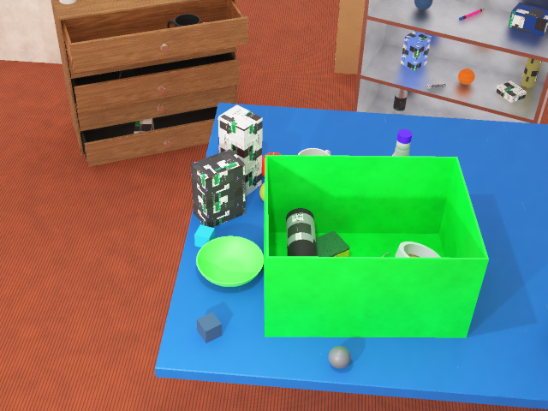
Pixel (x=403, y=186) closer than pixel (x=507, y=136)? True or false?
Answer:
True.
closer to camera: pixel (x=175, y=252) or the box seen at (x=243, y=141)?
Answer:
box seen at (x=243, y=141)
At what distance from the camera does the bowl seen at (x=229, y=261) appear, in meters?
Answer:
1.70
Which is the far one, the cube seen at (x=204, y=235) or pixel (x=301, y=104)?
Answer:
pixel (x=301, y=104)
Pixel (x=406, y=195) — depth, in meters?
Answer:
1.70
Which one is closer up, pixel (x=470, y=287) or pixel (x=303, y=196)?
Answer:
pixel (x=470, y=287)
